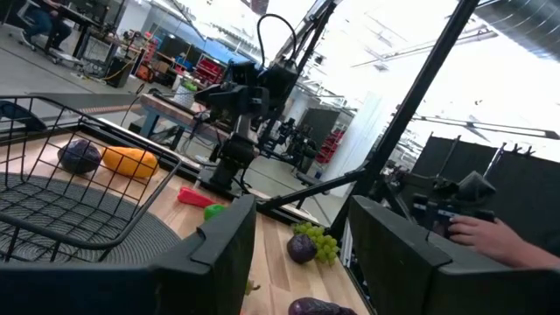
Operator: Need depth of the spot at (359, 78) from the camera.
a. 4.6 meters
b. 2.9 meters
c. 7.4 meters
d. 1.8 meters
Robot: a
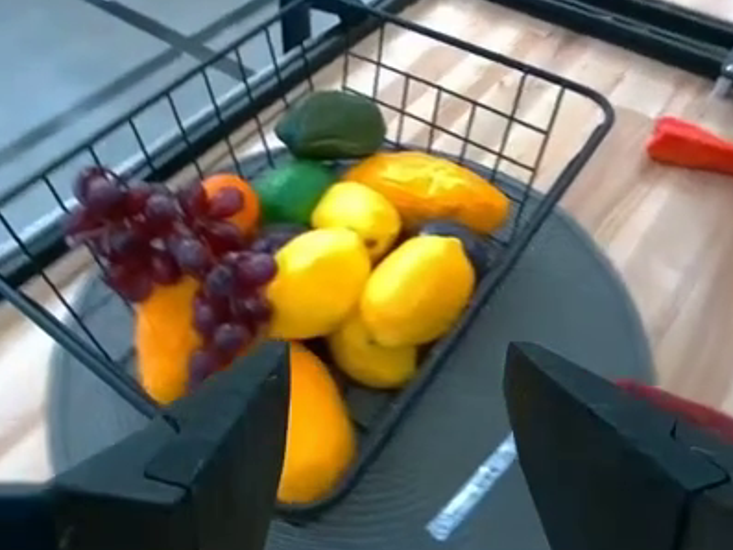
Operator: Need depth of the spot at (375, 447) from the camera.
a. 0.1 meters
b. 0.2 meters
c. 0.3 meters
Robot: c
